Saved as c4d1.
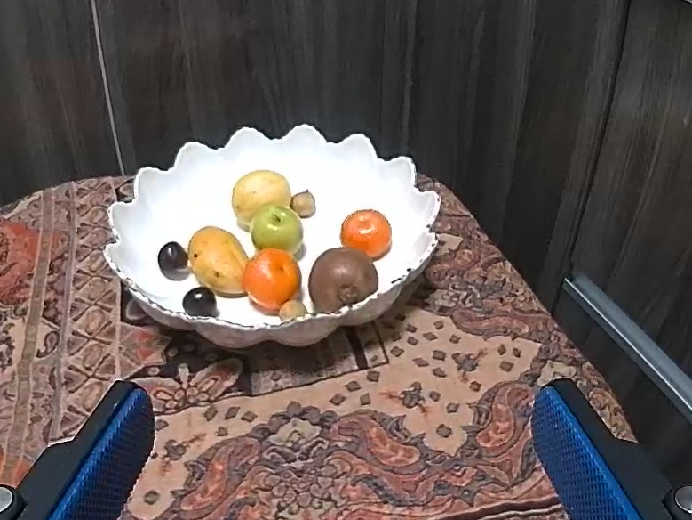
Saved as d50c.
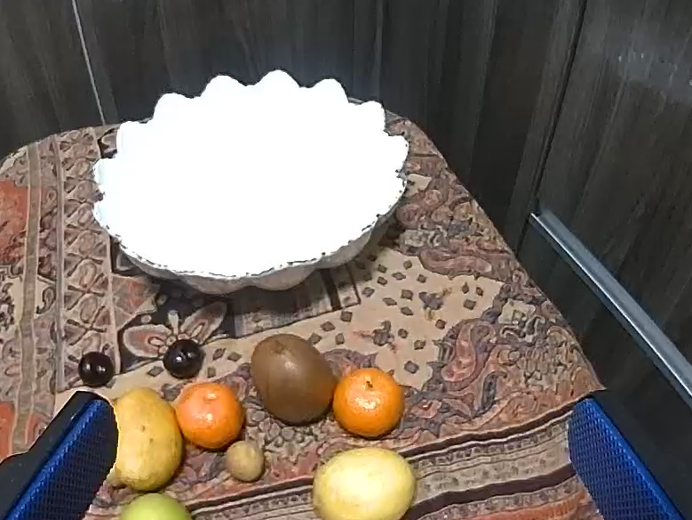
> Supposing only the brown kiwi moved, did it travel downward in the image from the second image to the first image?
no
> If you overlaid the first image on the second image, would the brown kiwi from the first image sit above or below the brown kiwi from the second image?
above
